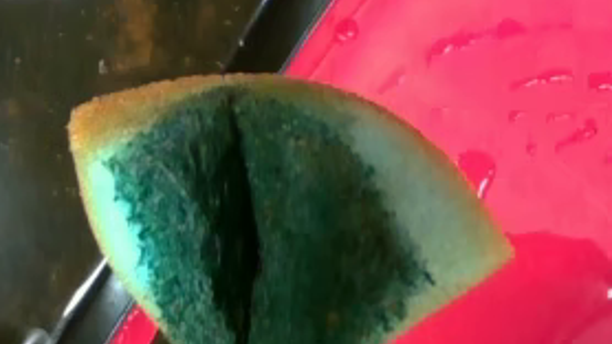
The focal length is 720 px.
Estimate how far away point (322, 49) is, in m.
0.217
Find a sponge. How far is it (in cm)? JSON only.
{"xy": [291, 223], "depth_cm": 7.1}
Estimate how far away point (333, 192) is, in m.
0.073
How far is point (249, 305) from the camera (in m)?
0.069
